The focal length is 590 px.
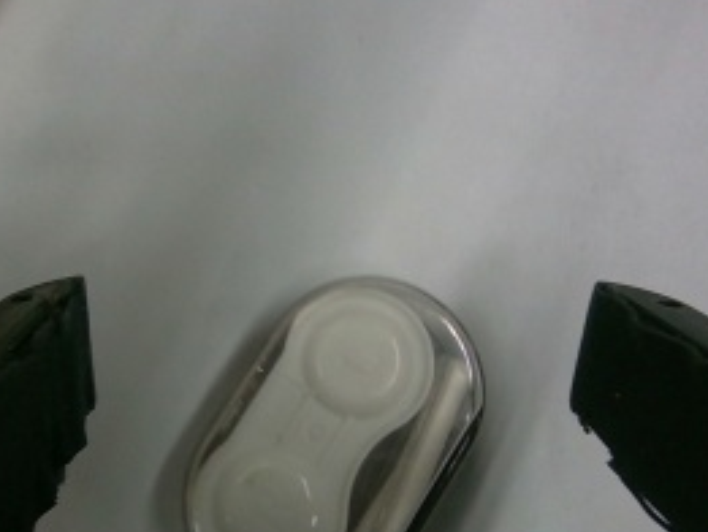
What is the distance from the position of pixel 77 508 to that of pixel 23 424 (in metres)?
0.056

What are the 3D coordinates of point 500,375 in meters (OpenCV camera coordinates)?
(0.030, 0.023, 0.126)

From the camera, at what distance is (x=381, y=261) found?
12.9 cm

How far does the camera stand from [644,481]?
84mm

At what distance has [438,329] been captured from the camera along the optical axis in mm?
109

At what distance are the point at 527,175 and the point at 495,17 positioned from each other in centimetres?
3.9

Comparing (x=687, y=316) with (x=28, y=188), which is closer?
(x=687, y=316)

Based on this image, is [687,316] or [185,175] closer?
[687,316]

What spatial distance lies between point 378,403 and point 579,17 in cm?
10.3

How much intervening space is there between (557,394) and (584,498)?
0.021 metres

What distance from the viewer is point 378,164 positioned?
0.133 m

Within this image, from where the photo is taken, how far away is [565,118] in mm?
140

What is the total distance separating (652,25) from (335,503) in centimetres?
12.8

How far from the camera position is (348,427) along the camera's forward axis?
0.338 feet

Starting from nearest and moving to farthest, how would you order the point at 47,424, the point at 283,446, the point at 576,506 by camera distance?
the point at 47,424, the point at 283,446, the point at 576,506

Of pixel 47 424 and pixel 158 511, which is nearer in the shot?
pixel 47 424

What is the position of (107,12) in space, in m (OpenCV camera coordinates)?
(-0.059, -0.060, 0.135)

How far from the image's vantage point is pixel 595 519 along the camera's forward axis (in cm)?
12.2

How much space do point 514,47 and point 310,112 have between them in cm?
4.9

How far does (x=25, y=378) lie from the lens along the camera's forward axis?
0.223 feet

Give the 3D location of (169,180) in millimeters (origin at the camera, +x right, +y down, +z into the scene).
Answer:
(-41, -19, 128)

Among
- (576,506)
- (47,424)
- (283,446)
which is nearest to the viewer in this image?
(47,424)

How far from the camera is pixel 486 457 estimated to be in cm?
12.2
